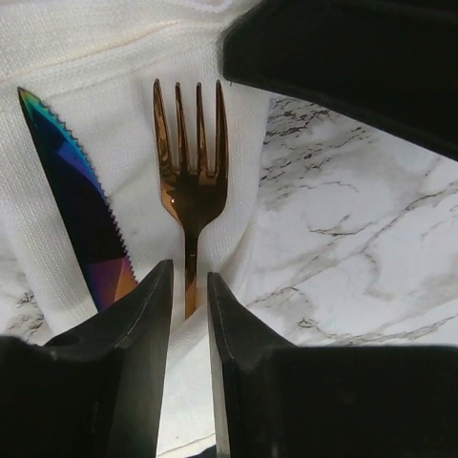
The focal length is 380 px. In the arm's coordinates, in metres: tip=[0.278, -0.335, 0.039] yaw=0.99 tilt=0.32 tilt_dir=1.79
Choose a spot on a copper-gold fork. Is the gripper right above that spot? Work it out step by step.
Copper-gold fork: at (192, 182)
Going straight down, the gripper lands at: (183, 268)
Offset right in the image ≈ 0.005 m
Offset up in the image ≈ 0.039 m
Image right, in the arm's axes = (cos(yaw), sin(yaw)) = (cos(0.99), sin(0.99)) = (0.549, 0.836)
Image up, in the arm's axes = (-sin(yaw), cos(yaw)) = (-0.836, 0.549)
Move = offset right × image right + offset up × image up = 0.005 × (0.549, 0.836) + 0.039 × (-0.836, 0.549) = (-0.030, 0.026) m
New position = tip + move = (0.278, -0.335) + (-0.030, 0.026) = (0.248, -0.309) m
Length of the move = √((-0.030)² + 0.026²) = 0.040 m
Lined up (within 0.02 m)? 0.040 ≥ 0.02, so no
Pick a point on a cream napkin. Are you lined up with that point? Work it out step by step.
Cream napkin: at (135, 57)
Going straight down, the gripper lands at: (183, 268)
Offset right in the image ≈ -0.010 m
Offset up in the image ≈ 0.081 m
Image right, in the arm's axes = (cos(yaw), sin(yaw)) = (cos(0.99), sin(0.99)) = (0.549, 0.836)
Image up, in the arm's axes = (-sin(yaw), cos(yaw)) = (-0.836, 0.549)
Move = offset right × image right + offset up × image up = -0.010 × (0.549, 0.836) + 0.081 × (-0.836, 0.549) = (-0.073, 0.036) m
New position = tip + move = (0.278, -0.335) + (-0.073, 0.036) = (0.205, -0.299) m
Length of the move = √((-0.073)² + 0.036²) = 0.081 m
Lined up (within 0.02 m)? 0.081 ≥ 0.02, so no
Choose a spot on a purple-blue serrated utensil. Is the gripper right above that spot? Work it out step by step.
Purple-blue serrated utensil: at (77, 204)
Going straight down, the gripper lands at: (183, 268)
Offset right in the image ≈ -0.036 m
Offset up in the image ≈ 0.036 m
Image right, in the arm's axes = (cos(yaw), sin(yaw)) = (cos(0.99), sin(0.99)) = (0.549, 0.836)
Image up, in the arm's axes = (-sin(yaw), cos(yaw)) = (-0.836, 0.549)
Move = offset right × image right + offset up × image up = -0.036 × (0.549, 0.836) + 0.036 × (-0.836, 0.549) = (-0.050, -0.010) m
New position = tip + move = (0.278, -0.335) + (-0.050, -0.010) = (0.228, -0.345) m
Length of the move = √((-0.050)² + (-0.010)²) = 0.051 m
Lined up (within 0.02 m)? 0.051 ≥ 0.02, so no
